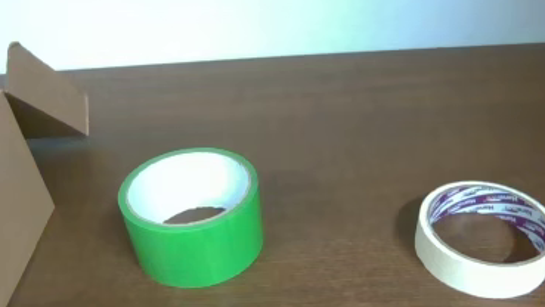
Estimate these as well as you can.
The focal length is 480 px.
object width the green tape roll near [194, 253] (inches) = 3.2
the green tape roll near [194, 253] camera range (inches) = 11.4
